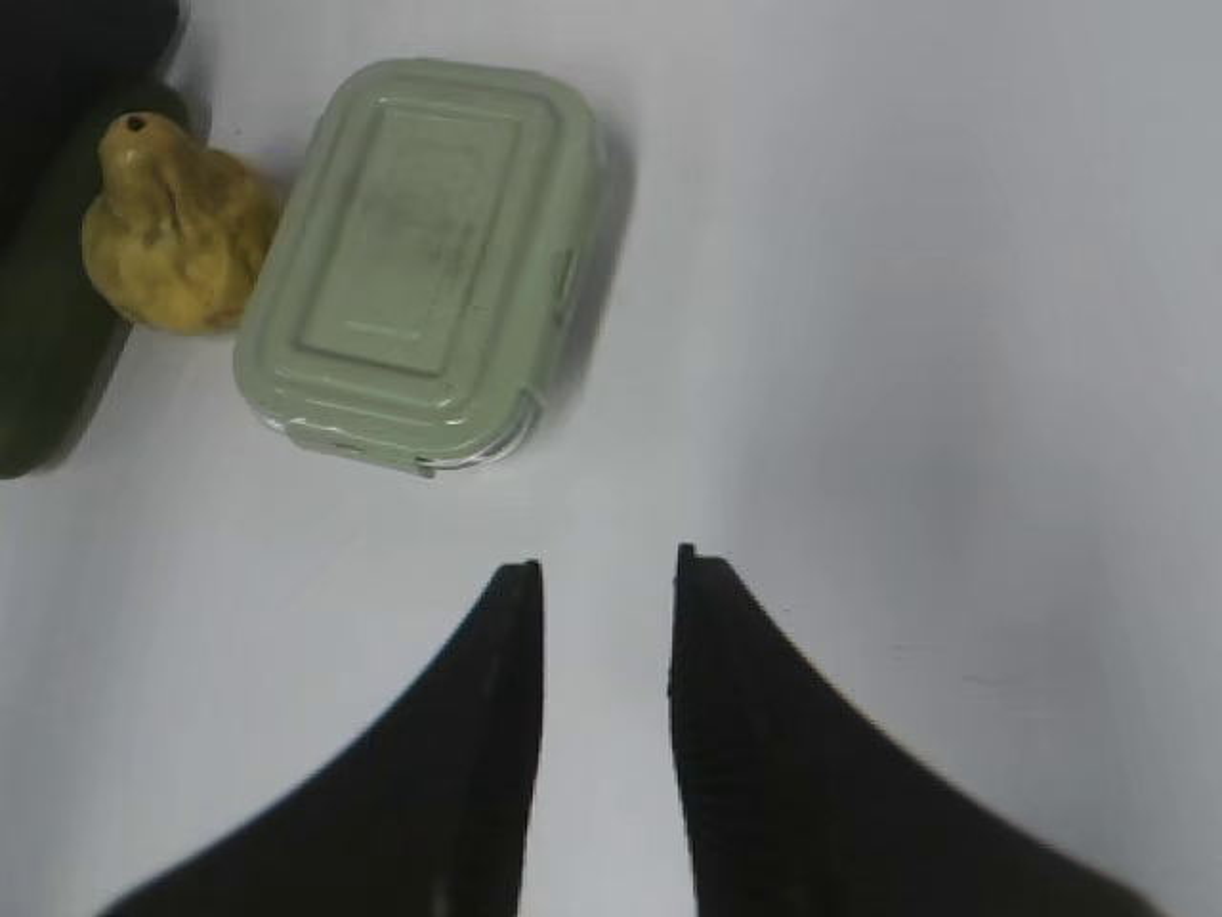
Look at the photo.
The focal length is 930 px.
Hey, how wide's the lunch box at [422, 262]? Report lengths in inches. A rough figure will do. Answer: 4 in
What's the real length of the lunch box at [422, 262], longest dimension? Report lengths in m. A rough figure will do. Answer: 0.15 m
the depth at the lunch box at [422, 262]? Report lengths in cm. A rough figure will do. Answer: 31 cm
